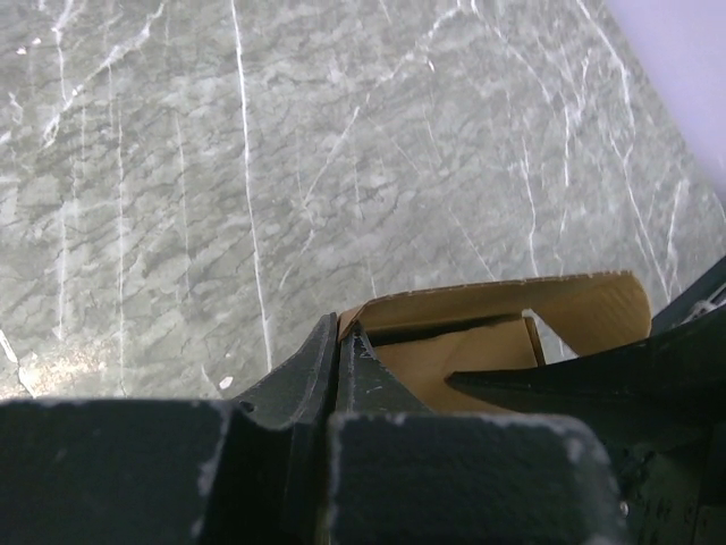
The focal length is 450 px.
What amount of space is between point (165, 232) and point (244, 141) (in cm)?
8.0

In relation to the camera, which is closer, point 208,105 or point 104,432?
point 104,432

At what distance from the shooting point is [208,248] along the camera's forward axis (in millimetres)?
268

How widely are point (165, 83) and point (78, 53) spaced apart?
1.97 inches

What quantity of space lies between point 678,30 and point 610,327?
0.455m

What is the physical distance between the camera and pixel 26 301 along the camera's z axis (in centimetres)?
23.0

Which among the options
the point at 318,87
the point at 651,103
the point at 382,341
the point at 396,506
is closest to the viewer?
the point at 396,506

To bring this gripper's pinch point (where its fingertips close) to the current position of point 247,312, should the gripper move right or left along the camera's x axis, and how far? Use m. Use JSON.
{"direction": "left", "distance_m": 0.063}

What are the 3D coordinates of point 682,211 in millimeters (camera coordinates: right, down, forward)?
(318, -63, 435)

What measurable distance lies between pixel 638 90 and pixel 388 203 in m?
0.332

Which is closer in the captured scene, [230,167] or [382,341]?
[382,341]

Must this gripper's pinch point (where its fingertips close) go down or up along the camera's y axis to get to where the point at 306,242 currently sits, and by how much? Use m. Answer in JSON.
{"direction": "up", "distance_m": 0.039}

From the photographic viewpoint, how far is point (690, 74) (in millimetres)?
470

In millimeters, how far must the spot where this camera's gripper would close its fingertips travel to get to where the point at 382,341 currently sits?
48

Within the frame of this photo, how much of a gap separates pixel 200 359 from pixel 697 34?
564mm

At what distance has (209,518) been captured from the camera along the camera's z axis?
3.4cm

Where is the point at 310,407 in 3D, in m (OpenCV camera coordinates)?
(-0.009, 0.023, 0.076)

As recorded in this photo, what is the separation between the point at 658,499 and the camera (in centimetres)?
14.7

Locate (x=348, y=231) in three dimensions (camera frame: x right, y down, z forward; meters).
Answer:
(-0.009, -0.030, 0.303)

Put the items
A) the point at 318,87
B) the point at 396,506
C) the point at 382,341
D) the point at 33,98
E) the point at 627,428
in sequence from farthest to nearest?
1. the point at 318,87
2. the point at 33,98
3. the point at 382,341
4. the point at 627,428
5. the point at 396,506

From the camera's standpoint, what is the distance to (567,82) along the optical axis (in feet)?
1.374

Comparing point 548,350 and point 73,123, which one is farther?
point 548,350

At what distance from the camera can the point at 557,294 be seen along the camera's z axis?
0.197 meters

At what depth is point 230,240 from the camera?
0.274m

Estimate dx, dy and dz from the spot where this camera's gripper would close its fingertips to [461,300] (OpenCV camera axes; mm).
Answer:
(49, -7, 44)

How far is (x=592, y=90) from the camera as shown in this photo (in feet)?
1.408

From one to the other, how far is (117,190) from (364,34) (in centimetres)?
22.0
